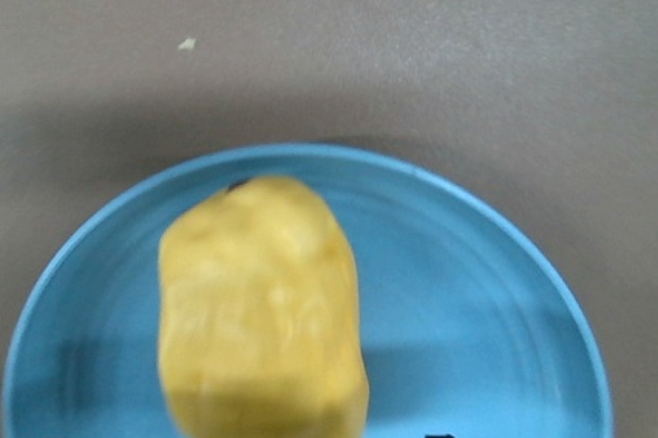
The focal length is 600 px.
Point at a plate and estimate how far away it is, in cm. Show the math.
Position in the image: (481, 353)
Edges: (6, 371), (603, 371)
Size in the image = 603 − 6 = 597 px
Physical size ≈ 19.3 cm
Distance = focal length × physical size / size in the image = 600 × 19.3 / 597 = 19.4 cm
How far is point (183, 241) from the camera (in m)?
0.17
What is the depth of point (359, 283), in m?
0.20
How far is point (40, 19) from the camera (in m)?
0.20
